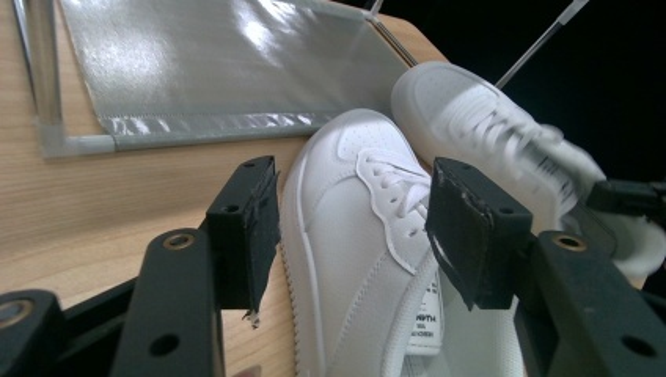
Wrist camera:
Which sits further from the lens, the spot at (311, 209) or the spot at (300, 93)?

the spot at (300, 93)

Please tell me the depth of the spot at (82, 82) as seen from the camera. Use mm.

235 mm

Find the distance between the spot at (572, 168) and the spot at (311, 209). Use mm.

243 mm

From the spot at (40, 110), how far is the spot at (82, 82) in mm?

71 mm

